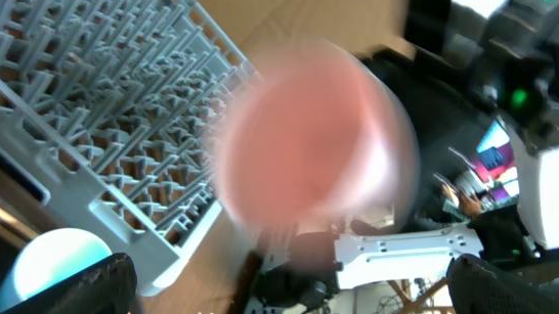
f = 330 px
Compute the depth of pixel x=136, y=96 in camera coordinates. [inches] Leave out the unit.
Answer: 21.8
Figure out whether pixel x=162, y=309 or pixel x=12, y=166 is nearer the camera.
Answer: pixel x=12, y=166
Distance from pixel x=136, y=96 to pixel x=28, y=255 (inches)? Leave out the unit.
Answer: 12.7
What's the straight distance from pixel x=33, y=244 over to pixel x=170, y=27 (inches)? Leave out the unit.
Answer: 21.3
